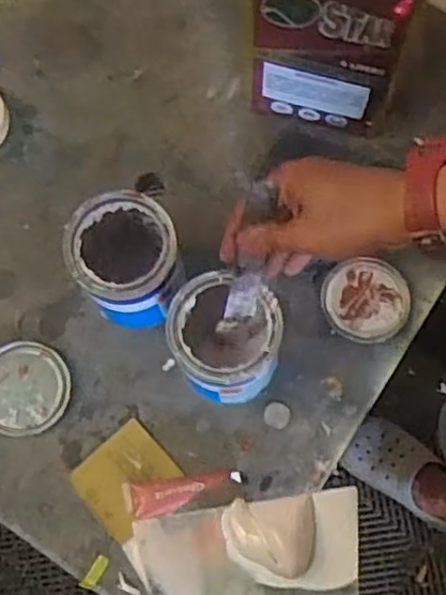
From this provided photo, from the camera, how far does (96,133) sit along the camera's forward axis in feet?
2.804

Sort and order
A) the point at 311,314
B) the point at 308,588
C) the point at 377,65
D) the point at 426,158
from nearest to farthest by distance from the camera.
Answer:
the point at 308,588
the point at 426,158
the point at 377,65
the point at 311,314

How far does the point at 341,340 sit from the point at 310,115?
26.1 centimetres

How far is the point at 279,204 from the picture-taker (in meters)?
0.527

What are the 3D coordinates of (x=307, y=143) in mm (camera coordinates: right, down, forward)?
(97, -175, 824)

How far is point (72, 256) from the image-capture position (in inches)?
26.62

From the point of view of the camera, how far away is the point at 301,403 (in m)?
0.754

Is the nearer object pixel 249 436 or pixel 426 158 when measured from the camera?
pixel 426 158

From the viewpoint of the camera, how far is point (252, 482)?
0.734 metres

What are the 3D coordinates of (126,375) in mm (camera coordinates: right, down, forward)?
(-105, 85, 773)

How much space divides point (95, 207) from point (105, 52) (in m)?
0.286

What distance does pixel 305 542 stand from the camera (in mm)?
422

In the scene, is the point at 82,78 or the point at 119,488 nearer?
the point at 119,488

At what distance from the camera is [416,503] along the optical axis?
1.248 meters

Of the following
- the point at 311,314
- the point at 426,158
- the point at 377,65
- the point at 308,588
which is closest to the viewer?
the point at 308,588

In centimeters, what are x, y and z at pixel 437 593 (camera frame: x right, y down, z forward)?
(38.9, 53.6, 125.4)

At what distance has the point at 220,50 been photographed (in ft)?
2.866

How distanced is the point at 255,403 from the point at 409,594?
28.76 inches

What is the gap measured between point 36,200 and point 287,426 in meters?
0.381

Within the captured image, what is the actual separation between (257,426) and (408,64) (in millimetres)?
477

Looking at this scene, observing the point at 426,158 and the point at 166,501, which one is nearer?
the point at 426,158

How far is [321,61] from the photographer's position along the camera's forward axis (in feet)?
2.347

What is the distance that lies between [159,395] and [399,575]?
761mm
